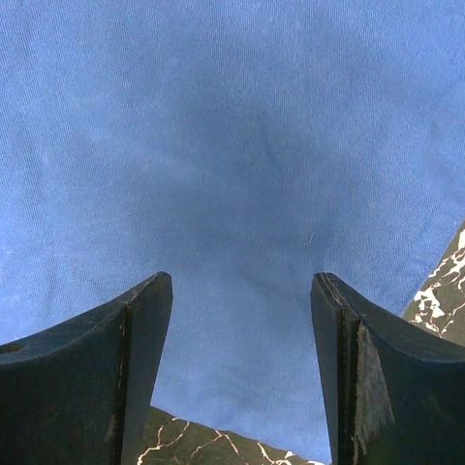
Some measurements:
the cloth at x=241, y=126 z distance from camera (mm): 167
